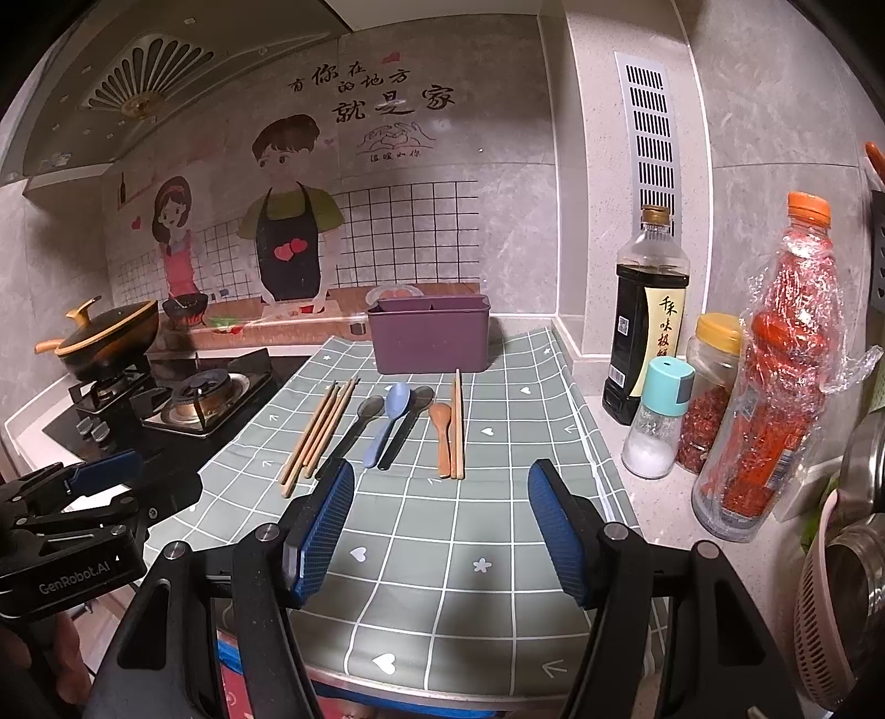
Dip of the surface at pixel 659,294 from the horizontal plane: 89 degrees
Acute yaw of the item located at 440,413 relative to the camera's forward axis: 2 degrees
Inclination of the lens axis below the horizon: 23 degrees
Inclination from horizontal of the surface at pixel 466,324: 89 degrees
